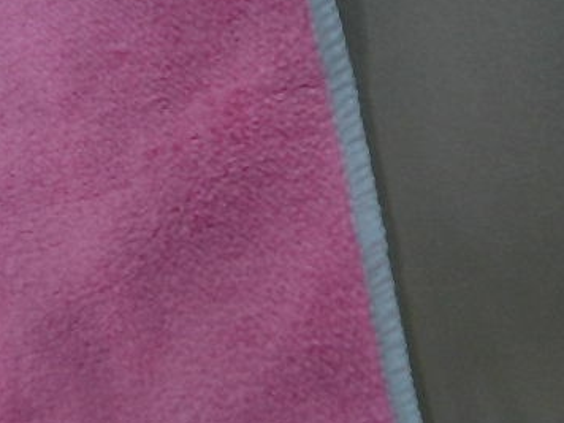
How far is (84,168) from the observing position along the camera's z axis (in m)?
0.193

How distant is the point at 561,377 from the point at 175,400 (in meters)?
0.089

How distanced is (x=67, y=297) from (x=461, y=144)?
0.354 ft

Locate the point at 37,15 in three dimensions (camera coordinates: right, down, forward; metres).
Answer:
(-0.067, -0.054, 0.197)

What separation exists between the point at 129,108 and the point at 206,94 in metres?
0.023

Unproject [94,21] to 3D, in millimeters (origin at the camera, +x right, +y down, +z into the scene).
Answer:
(-49, -50, 190)

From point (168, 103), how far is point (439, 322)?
0.084 m

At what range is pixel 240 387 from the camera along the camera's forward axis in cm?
17.4

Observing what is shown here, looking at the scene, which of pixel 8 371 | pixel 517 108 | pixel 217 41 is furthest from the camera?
pixel 8 371

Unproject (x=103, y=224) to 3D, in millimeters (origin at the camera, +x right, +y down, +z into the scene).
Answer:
(-46, 3, 189)

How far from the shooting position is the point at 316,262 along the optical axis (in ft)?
0.548

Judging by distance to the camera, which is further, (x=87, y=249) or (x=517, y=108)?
(x=87, y=249)

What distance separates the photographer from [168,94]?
18.2 cm

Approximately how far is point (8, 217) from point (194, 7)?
0.262ft

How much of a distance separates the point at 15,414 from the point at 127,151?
0.081 m

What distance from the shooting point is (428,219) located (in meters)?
0.160

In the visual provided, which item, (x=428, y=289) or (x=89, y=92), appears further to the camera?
(x=89, y=92)

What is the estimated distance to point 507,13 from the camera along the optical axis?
15.3 centimetres

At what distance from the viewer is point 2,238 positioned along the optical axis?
20.3 centimetres

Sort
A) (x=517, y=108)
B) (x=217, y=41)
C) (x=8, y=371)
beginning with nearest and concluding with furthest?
(x=517, y=108)
(x=217, y=41)
(x=8, y=371)

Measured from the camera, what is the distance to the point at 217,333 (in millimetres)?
176

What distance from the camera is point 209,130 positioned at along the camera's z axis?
6.86 inches

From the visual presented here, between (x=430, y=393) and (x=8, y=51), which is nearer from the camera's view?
(x=430, y=393)
